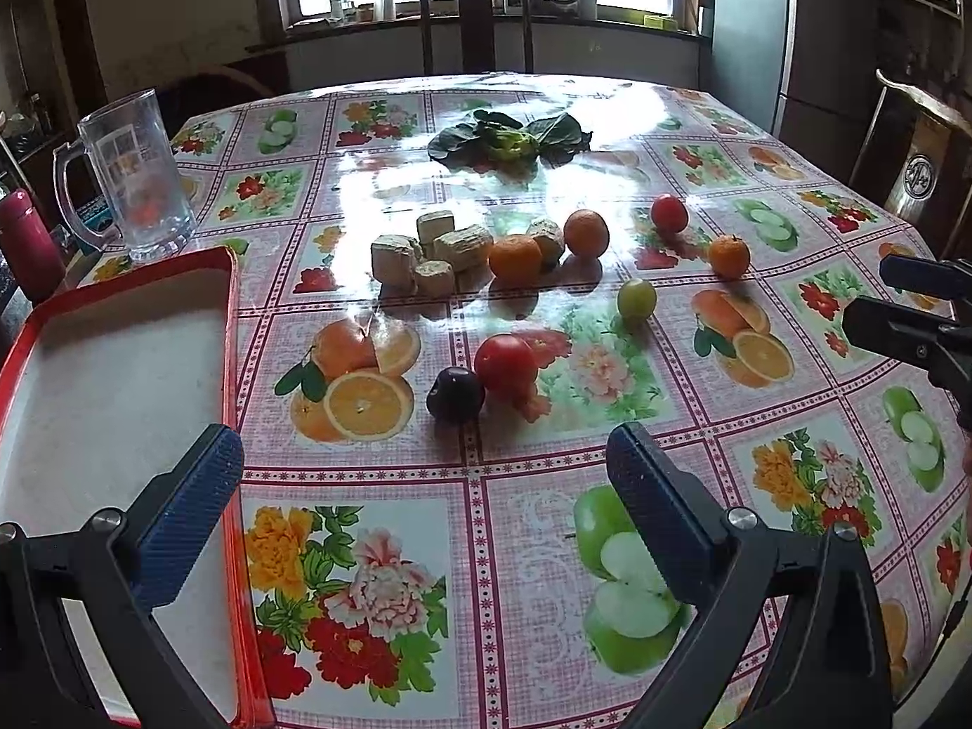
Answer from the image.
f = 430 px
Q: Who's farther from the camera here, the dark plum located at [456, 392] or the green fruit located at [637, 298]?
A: I think the green fruit.
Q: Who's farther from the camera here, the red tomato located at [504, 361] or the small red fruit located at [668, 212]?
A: I think the small red fruit.
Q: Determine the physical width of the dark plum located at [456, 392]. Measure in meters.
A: Best guess: 0.026 meters.
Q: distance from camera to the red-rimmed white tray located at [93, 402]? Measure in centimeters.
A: Depth: 22.2 centimeters.
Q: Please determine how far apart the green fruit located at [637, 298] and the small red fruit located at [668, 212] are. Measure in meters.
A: approx 0.124 meters
